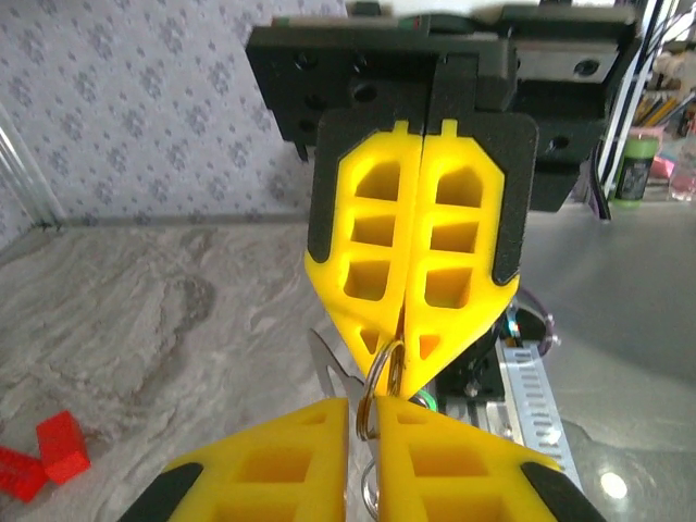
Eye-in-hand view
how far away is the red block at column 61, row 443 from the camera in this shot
~40.6 cm
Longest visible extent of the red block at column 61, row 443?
~6.3 cm
